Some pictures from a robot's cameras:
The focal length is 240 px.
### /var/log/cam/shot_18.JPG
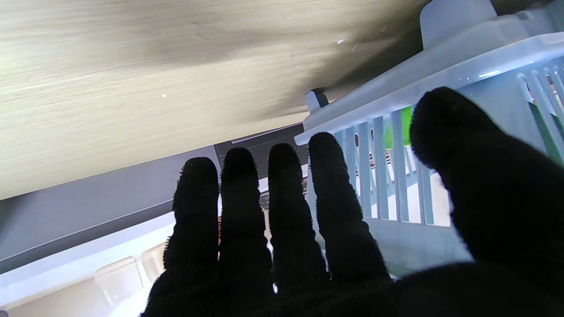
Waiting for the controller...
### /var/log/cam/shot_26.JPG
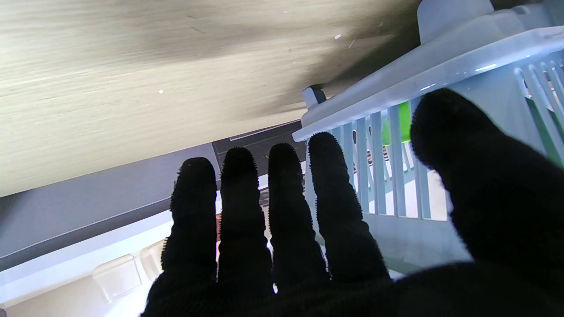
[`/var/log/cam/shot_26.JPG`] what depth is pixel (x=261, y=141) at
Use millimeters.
~570 mm
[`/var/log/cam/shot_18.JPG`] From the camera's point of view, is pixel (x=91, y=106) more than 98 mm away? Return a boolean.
True
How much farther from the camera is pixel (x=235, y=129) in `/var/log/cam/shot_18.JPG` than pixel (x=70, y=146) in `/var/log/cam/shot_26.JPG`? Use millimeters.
162 mm
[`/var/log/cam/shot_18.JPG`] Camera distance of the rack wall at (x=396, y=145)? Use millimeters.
~198 mm
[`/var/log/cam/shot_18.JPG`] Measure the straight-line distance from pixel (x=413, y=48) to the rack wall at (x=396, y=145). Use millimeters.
~149 mm
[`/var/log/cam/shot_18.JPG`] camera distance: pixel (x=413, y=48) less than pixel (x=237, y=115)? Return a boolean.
True
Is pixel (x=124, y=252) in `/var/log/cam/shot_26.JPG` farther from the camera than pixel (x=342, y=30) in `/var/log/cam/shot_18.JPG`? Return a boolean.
True
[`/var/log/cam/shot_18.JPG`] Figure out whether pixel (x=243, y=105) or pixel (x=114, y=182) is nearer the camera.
Pixel (x=243, y=105)
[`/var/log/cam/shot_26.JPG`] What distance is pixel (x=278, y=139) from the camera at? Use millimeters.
~582 mm
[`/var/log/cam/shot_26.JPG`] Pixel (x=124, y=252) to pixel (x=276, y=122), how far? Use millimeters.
~417 mm
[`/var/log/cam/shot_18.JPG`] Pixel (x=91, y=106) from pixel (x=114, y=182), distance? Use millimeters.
~395 mm
